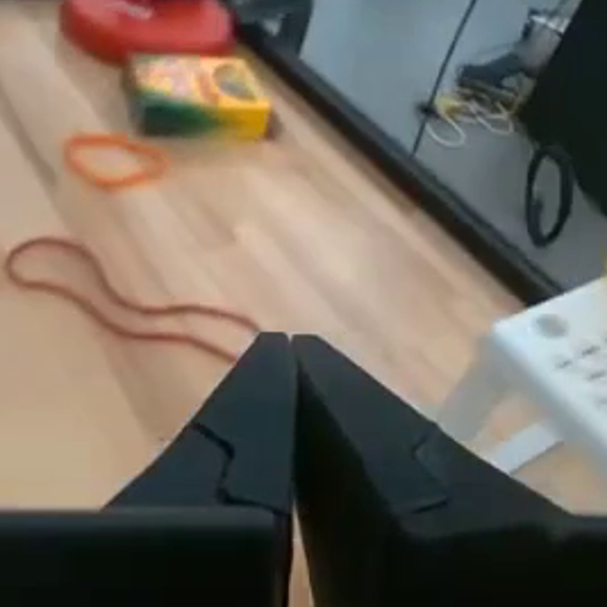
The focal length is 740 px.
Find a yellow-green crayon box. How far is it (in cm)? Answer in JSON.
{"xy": [198, 94], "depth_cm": 53.1}
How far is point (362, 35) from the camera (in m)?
2.93
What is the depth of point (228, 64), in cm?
57.6
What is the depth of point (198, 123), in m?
0.53
